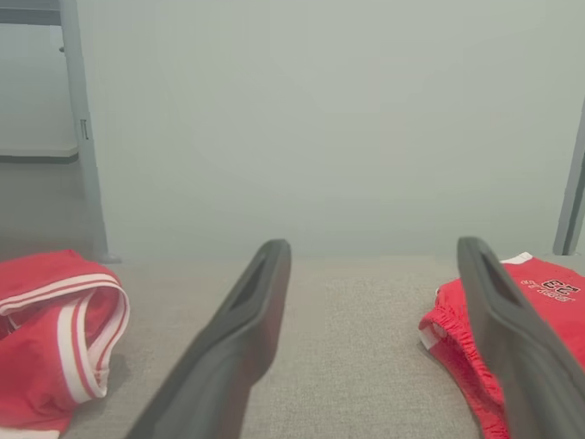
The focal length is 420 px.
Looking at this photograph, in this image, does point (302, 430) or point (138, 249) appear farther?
point (138, 249)

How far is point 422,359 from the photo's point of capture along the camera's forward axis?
1.128 feet

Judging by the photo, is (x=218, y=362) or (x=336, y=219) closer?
(x=218, y=362)

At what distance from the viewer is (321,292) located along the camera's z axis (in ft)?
1.523

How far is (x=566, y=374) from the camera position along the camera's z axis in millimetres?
59

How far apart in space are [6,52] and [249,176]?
244.0 centimetres

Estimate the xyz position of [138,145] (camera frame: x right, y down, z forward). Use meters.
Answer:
(-0.268, -0.132, 0.824)

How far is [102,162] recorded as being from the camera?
2.749ft

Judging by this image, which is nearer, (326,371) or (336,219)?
(326,371)

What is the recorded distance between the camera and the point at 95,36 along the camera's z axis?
30.11 inches

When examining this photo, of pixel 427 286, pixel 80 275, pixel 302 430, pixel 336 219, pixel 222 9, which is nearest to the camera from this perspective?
pixel 302 430

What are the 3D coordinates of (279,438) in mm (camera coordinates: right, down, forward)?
(-8, 144, 284)

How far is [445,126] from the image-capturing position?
78.6 centimetres

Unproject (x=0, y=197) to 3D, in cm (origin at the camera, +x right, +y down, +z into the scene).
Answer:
(-128.4, -9.8, 214.1)

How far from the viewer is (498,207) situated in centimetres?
83.6

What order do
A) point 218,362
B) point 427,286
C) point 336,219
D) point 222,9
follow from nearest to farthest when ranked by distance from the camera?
point 218,362
point 427,286
point 222,9
point 336,219

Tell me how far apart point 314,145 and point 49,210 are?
157.9 centimetres

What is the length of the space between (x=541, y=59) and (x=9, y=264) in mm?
851

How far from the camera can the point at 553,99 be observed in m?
0.757

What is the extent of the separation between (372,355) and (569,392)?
0.311m

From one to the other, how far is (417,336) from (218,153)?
560 mm

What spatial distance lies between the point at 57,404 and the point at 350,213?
627 millimetres

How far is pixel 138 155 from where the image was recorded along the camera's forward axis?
2.722 feet
